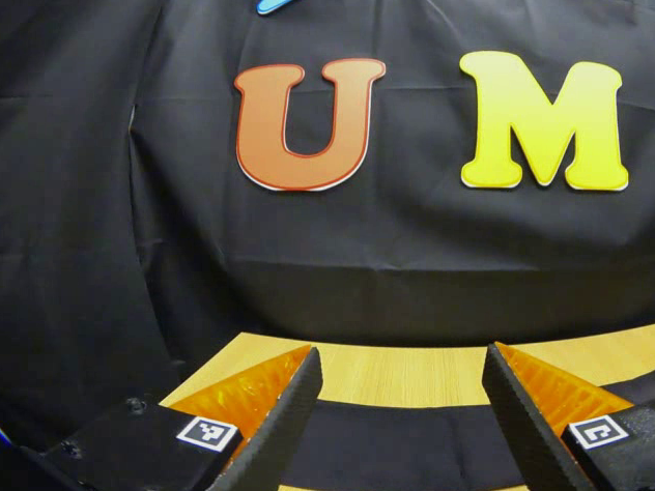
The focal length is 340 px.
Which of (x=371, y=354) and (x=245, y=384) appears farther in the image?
(x=371, y=354)

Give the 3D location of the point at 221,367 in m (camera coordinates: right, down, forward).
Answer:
(-0.188, 0.229, 0.506)

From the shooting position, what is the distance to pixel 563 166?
16.87 inches

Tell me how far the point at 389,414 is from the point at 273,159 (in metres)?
0.49

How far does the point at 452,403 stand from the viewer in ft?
1.28

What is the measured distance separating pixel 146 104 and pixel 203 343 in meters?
0.60

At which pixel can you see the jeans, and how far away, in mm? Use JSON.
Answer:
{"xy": [399, 453], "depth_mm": 309}

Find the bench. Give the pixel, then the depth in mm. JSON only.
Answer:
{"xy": [409, 373], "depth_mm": 481}

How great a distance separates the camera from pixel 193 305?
0.67 metres

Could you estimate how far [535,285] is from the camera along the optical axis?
1.565 feet

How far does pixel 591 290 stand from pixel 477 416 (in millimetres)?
340

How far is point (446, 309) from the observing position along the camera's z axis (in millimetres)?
527

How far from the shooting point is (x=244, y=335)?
2.094 feet

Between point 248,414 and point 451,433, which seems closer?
point 248,414

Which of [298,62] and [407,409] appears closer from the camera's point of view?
[407,409]

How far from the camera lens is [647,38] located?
0.31 meters

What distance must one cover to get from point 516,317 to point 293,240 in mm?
419

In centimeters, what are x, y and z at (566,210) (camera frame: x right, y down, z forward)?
(38.9, -6.0, 43.9)

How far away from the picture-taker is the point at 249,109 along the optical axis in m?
0.56
